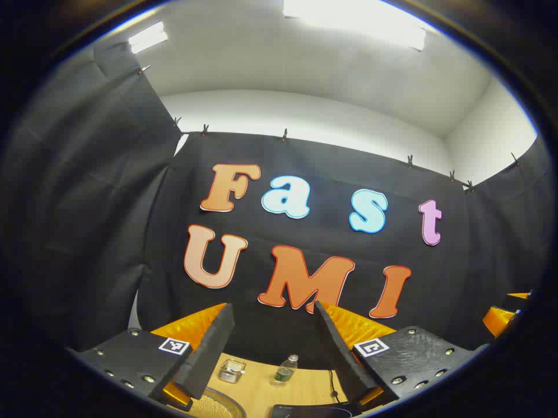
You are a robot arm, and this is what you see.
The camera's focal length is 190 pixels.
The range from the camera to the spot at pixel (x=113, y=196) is 22.8 inches.
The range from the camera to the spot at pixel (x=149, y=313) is 25.1 inches.
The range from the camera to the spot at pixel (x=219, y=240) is 31.1 inches.
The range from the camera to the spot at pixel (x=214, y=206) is 34.3 inches.
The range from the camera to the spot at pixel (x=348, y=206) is 31.9 inches.
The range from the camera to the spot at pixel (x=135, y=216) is 28.6 inches.
